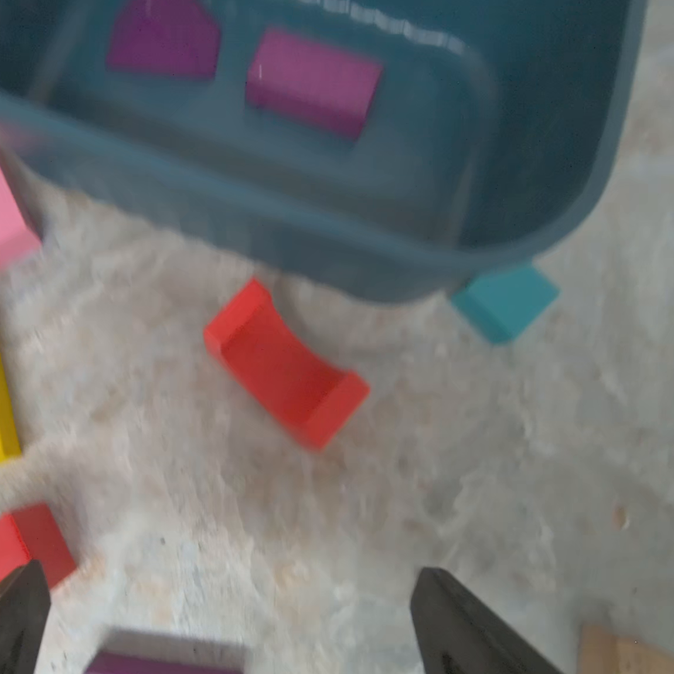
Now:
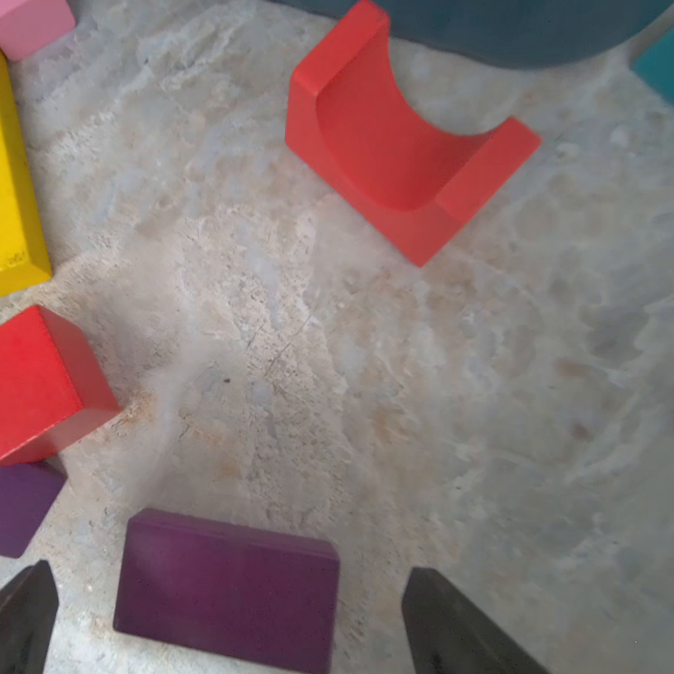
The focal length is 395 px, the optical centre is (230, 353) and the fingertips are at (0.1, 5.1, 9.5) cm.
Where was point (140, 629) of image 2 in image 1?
out of view
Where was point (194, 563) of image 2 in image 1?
out of view
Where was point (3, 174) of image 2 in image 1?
out of view
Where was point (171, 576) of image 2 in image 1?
out of view
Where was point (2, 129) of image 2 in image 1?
out of view
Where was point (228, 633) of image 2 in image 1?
out of view
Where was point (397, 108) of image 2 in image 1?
[285, 342]
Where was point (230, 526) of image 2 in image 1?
[165, 664]
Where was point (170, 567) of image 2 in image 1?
out of view
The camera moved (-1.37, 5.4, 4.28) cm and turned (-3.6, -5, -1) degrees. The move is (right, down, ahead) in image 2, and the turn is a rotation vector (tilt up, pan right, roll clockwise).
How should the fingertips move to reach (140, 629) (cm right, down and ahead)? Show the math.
In image 1: out of view, so can't triangulate
Depth: about 10.2 cm
Right of the camera: about -2.3 cm
Down from the camera: about 6.6 cm
From the fingertips = (right, down, depth) - fingertips = (-2.3, 6.6, 10.2) - (0.1, 5.1, 9.5) = (-2.4, 1.5, 0.7) cm
Between the fingers? maybe
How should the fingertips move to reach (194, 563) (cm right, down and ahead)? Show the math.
In image 1: out of view, so can't triangulate
Depth: about 10.3 cm
Right of the camera: about -0.9 cm
Down from the camera: about 5.1 cm
From the fingertips = (right, down, depth) - fingertips = (-0.9, 5.1, 10.3) - (0.1, 5.1, 9.5) = (-1.0, 0.0, 0.8) cm
Between the fingers? maybe
